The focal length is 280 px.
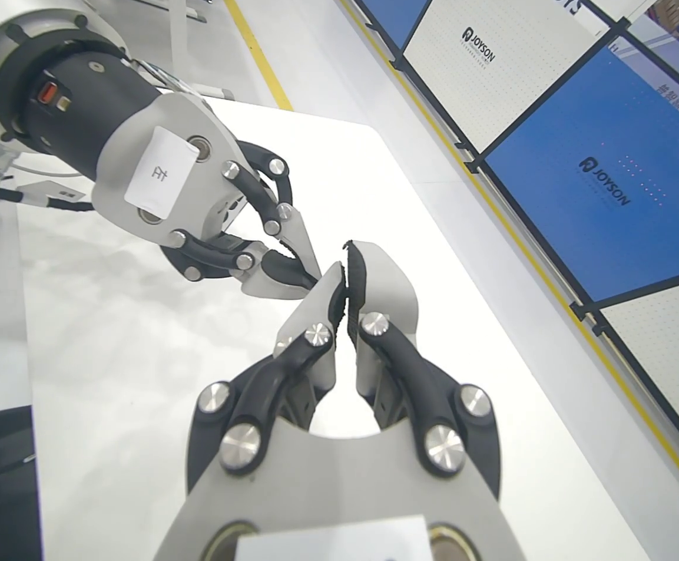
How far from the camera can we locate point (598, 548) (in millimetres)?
360

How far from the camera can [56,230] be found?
0.834 ft

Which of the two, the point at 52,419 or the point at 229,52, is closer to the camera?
the point at 52,419

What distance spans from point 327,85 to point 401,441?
216.5 centimetres

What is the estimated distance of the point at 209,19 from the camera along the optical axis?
1509 mm

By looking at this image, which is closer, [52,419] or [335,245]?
[52,419]

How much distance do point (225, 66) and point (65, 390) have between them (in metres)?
1.78

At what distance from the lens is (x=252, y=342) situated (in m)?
0.29

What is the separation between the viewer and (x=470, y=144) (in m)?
2.09

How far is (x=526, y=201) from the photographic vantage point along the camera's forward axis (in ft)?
6.25

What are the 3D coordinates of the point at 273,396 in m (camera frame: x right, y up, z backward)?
(-0.015, -0.028, -0.068)

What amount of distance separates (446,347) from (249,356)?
0.927 feet

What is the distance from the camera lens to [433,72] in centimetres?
214.7

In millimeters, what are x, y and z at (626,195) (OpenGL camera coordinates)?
(1762, 522, -1504)

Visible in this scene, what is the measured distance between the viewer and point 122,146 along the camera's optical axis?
0.12 metres

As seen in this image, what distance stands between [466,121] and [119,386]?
103.17 inches

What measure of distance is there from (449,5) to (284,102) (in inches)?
66.45

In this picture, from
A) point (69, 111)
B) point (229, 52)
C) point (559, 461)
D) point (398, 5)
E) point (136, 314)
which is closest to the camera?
point (69, 111)

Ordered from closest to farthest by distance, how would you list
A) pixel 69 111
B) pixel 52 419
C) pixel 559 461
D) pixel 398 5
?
pixel 69 111
pixel 52 419
pixel 559 461
pixel 398 5

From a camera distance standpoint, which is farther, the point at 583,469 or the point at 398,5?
the point at 398,5

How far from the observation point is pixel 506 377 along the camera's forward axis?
0.43 meters

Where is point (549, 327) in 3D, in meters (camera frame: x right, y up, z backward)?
(1.339, -0.286, -1.633)

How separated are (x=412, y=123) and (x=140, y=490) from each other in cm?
238.6
